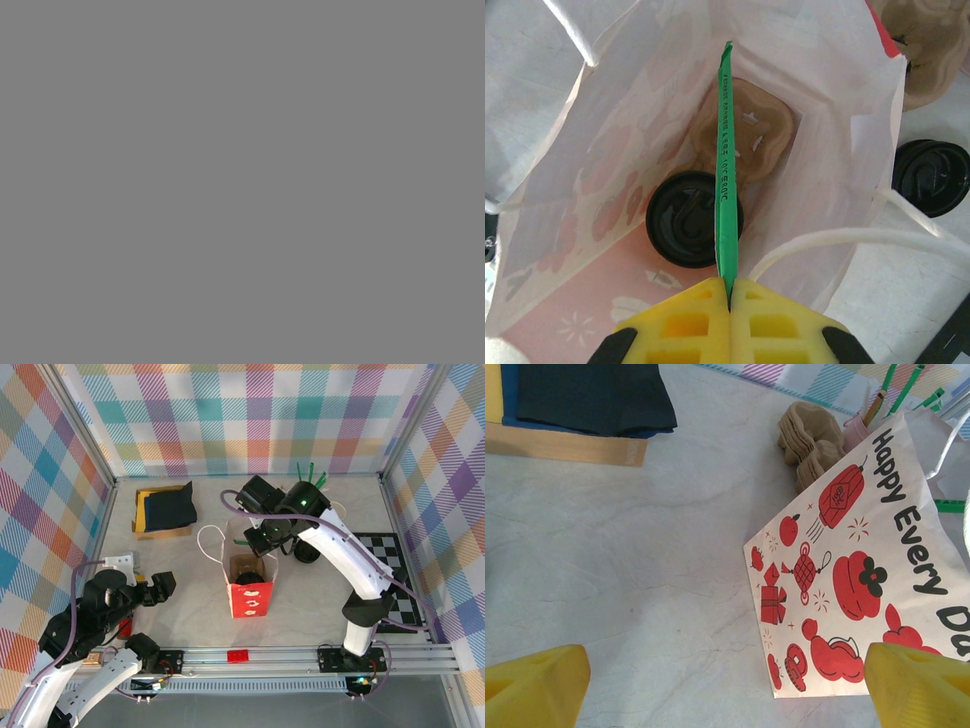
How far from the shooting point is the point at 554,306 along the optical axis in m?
0.176

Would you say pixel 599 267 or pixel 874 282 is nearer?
pixel 599 267

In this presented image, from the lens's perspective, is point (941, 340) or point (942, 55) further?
point (941, 340)

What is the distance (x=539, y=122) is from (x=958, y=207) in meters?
0.560

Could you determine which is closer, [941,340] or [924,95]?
[924,95]

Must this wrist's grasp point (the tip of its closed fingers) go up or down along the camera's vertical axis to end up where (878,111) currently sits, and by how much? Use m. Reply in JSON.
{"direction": "up", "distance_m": 0.069}

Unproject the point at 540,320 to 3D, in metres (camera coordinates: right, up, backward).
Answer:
(-0.101, -0.076, -0.163)

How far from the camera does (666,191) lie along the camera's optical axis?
0.869ft

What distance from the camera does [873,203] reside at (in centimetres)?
12.8

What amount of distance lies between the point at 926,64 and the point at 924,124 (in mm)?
91

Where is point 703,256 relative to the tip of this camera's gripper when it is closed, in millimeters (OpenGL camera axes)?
(-20, -30, -170)

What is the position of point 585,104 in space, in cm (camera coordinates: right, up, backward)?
(-6.5, 3.7, -14.0)

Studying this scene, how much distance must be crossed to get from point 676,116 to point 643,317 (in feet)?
0.811

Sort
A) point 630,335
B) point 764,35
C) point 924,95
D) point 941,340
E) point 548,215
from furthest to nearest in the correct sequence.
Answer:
1. point 941,340
2. point 924,95
3. point 764,35
4. point 548,215
5. point 630,335

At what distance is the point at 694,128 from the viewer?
34.7 cm

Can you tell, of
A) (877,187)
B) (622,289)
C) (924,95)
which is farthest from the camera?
(924,95)

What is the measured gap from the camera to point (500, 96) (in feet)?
1.287

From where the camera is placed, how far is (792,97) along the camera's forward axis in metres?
0.290

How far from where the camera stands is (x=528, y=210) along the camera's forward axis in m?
0.145

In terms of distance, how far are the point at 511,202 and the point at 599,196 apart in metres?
0.095

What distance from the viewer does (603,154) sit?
0.198 m

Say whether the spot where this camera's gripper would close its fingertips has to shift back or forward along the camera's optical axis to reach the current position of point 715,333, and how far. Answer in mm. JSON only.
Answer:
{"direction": "back", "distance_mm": 32}

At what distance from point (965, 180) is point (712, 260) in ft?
1.002

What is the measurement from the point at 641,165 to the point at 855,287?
0.317 m

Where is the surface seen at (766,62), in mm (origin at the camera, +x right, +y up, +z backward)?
(34, 97, -238)

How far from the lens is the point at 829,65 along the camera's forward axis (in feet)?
0.611

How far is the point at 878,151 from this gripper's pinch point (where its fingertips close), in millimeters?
94
